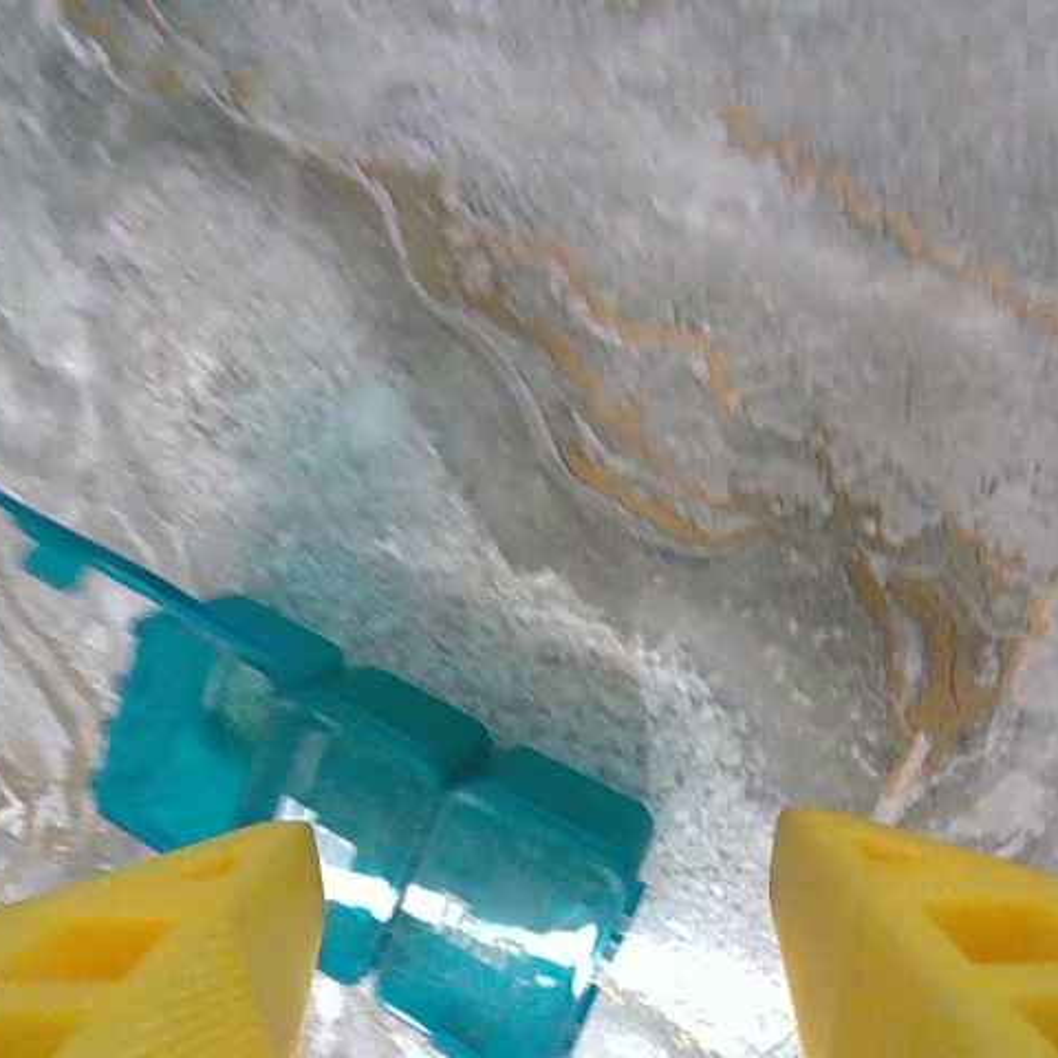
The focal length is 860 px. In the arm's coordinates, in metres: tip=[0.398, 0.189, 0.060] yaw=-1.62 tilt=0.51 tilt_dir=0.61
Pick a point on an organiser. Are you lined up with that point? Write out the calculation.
Organiser: pixel (380, 774)
Where the gripper would land: (633, 746)
Offset right in the image ~ -0.031 m
Offset up in the image ~ 0.000 m
Image right, in the arm's axes = (cos(yaw), sin(yaw)) = (cos(-1.62), sin(-1.62)) = (-0.049, -0.999)
Image up, in the arm's axes = (-sin(yaw), cos(yaw)) = (0.999, -0.049)
Move = offset right * image right + offset up * image up = -0.031 * (-0.049, -0.999) + 0.000 * (0.999, -0.049) = (0.002, 0.031) m
Target = tip + move = (0.398, 0.189) + (0.002, 0.031) = (0.400, 0.220) m
Distance to move = sqrt(0.002**2 + 0.031**2) = 0.031 m
Lined up (within 0.02 m)? 0.031 >= 0.02, so no
